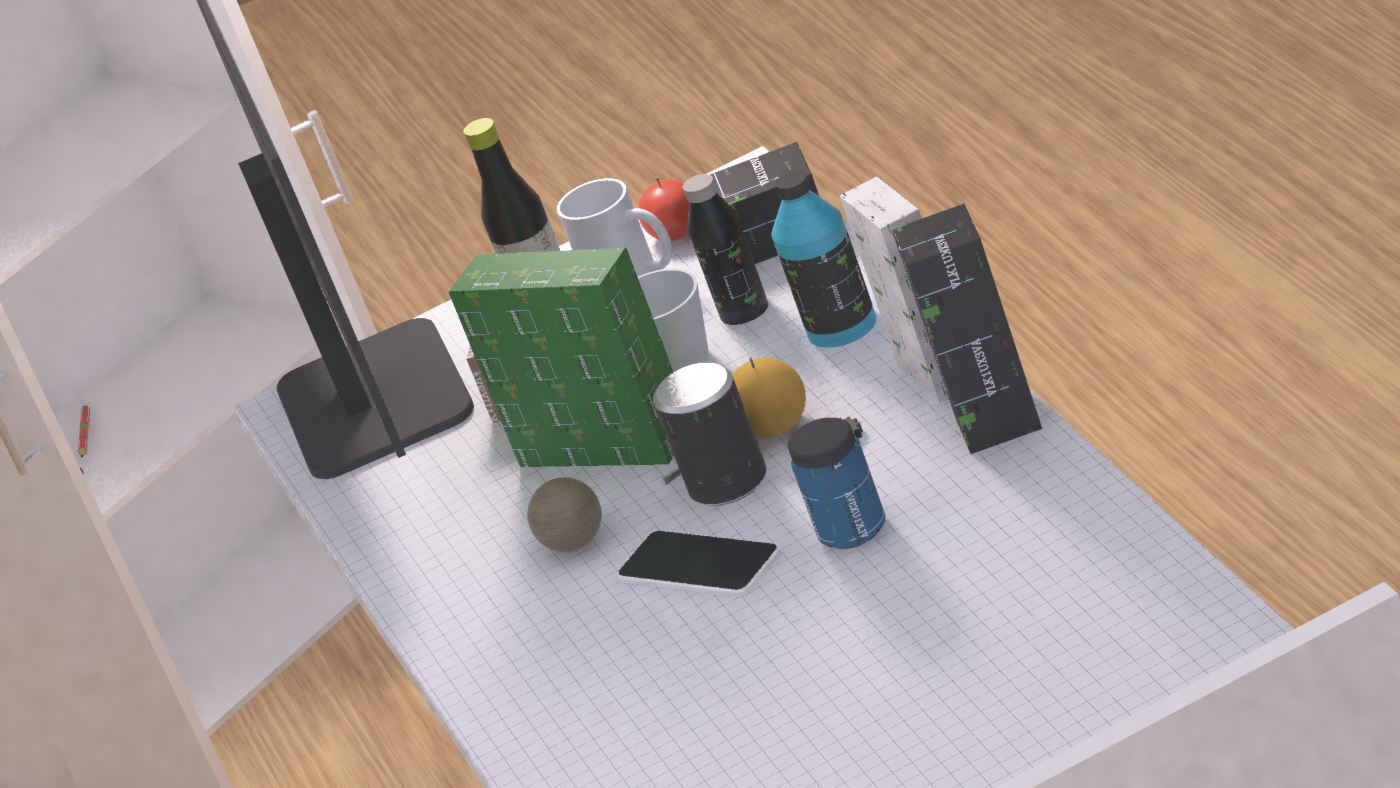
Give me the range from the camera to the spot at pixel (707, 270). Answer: 3.86 meters
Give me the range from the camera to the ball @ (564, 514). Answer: 3.60 meters
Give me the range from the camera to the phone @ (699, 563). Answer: 3.55 meters
